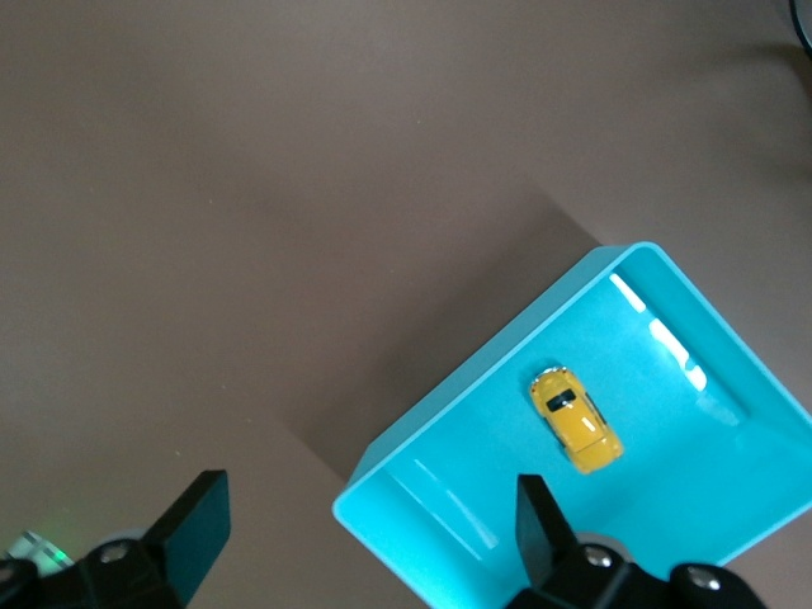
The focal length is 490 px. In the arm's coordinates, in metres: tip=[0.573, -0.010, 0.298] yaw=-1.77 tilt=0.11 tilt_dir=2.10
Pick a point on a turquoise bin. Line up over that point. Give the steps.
Turquoise bin: at (712, 475)
Going straight down, the gripper lands at: (420, 310)
Offset right in the image ≈ 0.265 m
Offset up in the image ≈ -0.147 m
Image right, in the arm's axes = (cos(yaw), sin(yaw)) = (cos(-1.77), sin(-1.77)) = (-0.198, -0.980)
Image up, in the arm's axes = (-sin(yaw), cos(yaw)) = (0.980, -0.198)
Move = offset right × image right + offset up × image up = 0.265 × (-0.198, -0.980) + (-0.147) × (0.980, -0.198) = (-0.197, -0.231) m
Target = tip + move = (0.573, -0.010) + (-0.197, -0.231) = (0.376, -0.241) m
Length of the move = √((-0.197)² + (-0.231)²) = 0.304 m
Lined up already (within 0.02 m)? 0.304 ≥ 0.02, so no
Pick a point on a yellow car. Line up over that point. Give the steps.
Yellow car: at (562, 400)
Going straight down, the gripper lands at: (420, 310)
Offset right in the image ≈ 0.126 m
Offset up in the image ≈ -0.074 m
Image right, in the arm's axes = (cos(yaw), sin(yaw)) = (cos(-1.77), sin(-1.77)) = (-0.198, -0.980)
Image up, in the arm's axes = (-sin(yaw), cos(yaw)) = (0.980, -0.198)
Move = offset right × image right + offset up × image up = 0.126 × (-0.198, -0.980) + (-0.074) × (0.980, -0.198) = (-0.097, -0.109) m
Target = tip + move = (0.573, -0.010) + (-0.097, -0.109) = (0.476, -0.119) m
Length of the move = √((-0.097)² + (-0.109)²) = 0.146 m
Lined up already (within 0.02 m)? 0.146 ≥ 0.02, so no
